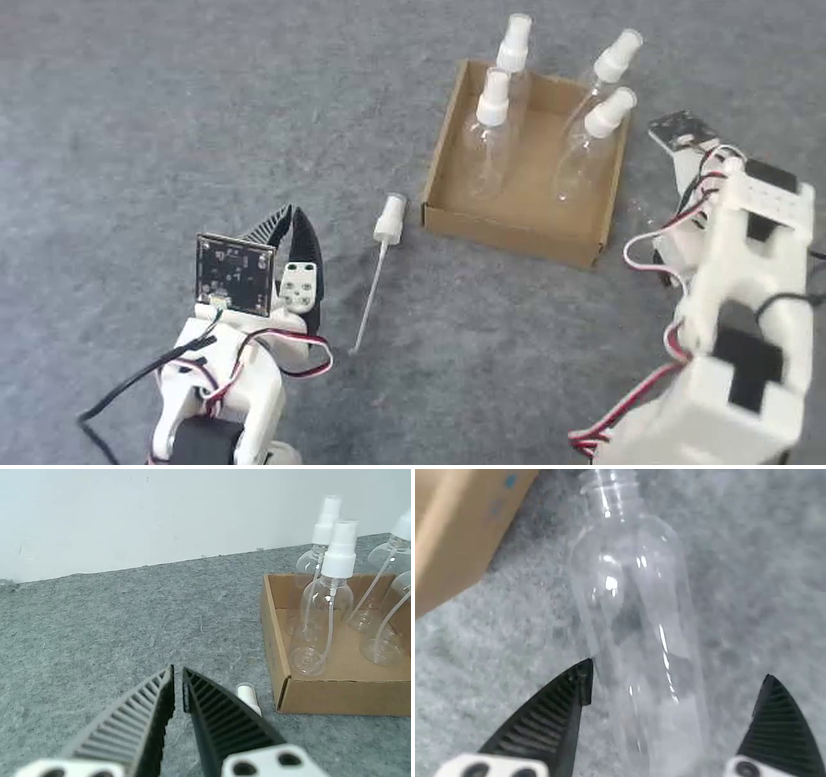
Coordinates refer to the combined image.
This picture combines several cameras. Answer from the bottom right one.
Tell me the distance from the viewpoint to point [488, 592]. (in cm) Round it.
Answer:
Approx. 13 centimeters
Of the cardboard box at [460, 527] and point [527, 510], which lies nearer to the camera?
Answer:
The cardboard box at [460, 527]
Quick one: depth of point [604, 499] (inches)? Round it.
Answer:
Approx. 5 inches
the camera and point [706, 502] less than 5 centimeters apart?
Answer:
No
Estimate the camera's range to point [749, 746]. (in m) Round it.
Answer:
Approx. 0.08 meters
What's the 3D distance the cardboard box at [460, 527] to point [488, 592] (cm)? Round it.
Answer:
Approx. 6 centimeters
